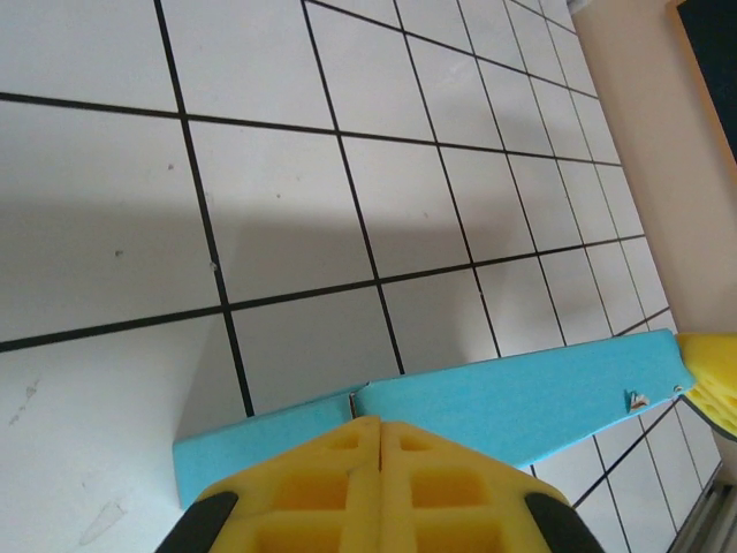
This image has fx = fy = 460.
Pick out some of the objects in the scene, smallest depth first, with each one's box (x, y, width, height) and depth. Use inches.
- light blue box: [174, 331, 522, 176], 5.6 in
- yellow plastic object: [677, 333, 60, 104], 8.4 in

